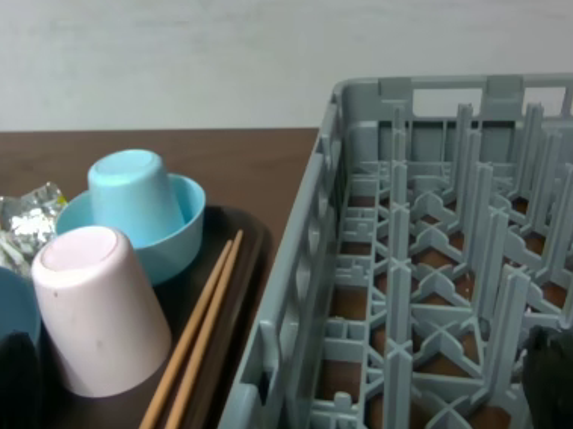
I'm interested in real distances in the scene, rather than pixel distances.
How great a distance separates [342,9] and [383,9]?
1.75 inches

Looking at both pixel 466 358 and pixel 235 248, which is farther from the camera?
pixel 235 248

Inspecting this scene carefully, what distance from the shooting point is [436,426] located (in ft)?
0.824

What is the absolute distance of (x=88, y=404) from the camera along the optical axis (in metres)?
0.288

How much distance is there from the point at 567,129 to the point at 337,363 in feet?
0.998

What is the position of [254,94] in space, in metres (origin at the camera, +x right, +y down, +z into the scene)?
(-0.040, -0.150, 0.605)

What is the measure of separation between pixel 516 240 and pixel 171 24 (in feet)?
1.463

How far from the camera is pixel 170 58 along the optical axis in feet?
1.960

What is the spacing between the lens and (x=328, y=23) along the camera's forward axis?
1.795 ft

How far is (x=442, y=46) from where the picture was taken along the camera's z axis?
0.542m

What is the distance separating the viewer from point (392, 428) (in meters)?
0.219

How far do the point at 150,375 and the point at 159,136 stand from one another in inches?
15.39

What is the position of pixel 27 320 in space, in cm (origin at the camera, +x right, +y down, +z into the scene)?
(-16.2, 6.7, 30.3)

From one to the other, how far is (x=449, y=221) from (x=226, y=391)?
225mm

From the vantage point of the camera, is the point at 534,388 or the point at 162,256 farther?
the point at 162,256

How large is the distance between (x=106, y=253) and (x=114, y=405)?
91mm

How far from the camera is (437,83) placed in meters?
0.436

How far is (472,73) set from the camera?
1.810 feet

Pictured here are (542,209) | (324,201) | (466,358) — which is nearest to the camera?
(466,358)

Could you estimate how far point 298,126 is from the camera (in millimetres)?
618

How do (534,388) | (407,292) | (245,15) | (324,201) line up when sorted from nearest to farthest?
(534,388), (407,292), (324,201), (245,15)

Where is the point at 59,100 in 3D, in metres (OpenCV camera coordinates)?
(-0.310, -0.156, 0.653)

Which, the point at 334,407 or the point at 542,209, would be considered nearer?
the point at 334,407
